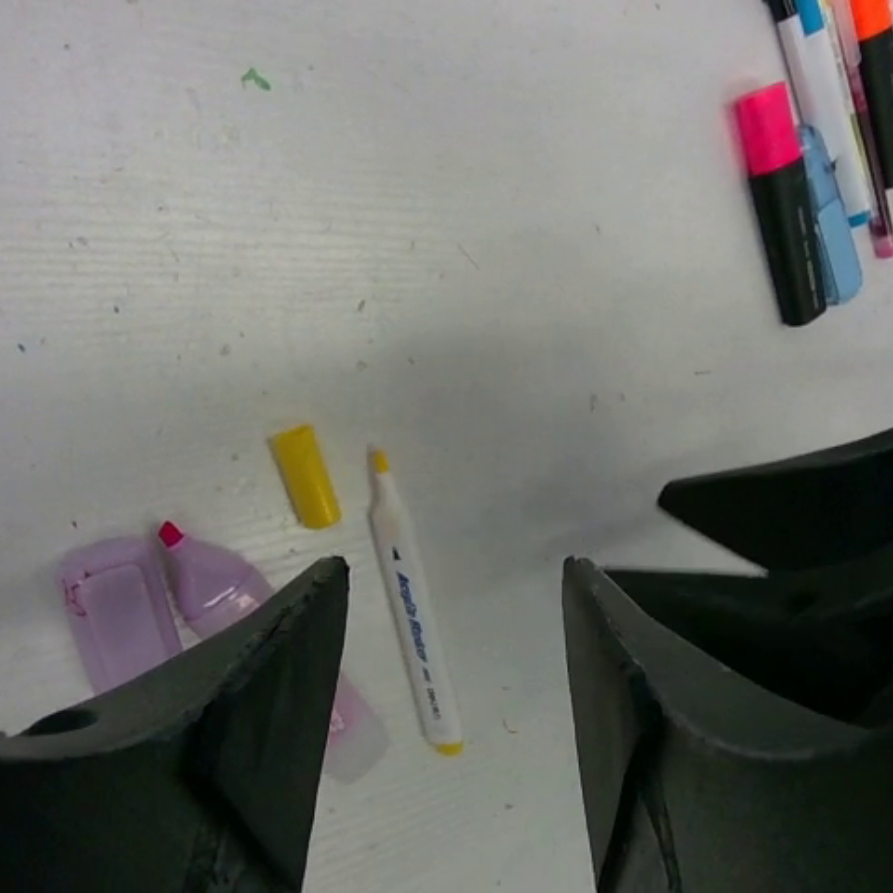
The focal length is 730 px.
Please report the left/right offset of the slim white plastic pen from the gripper. Use a full sentence. Answer: Centering the tool tip on the slim white plastic pen calls for a sideways translation of 2.2 cm left.
Which is nearer to the fingers' tips: the flat lilac plastic cap or the capped markers? Use a full sentence. Answer: Of the flat lilac plastic cap and the capped markers, the one closer to the gripper's fingertips is the flat lilac plastic cap.
I want to know how far the slim white plastic pen is from the camera. Use a full sentence. Answer: The depth of the slim white plastic pen is 24.6 cm.
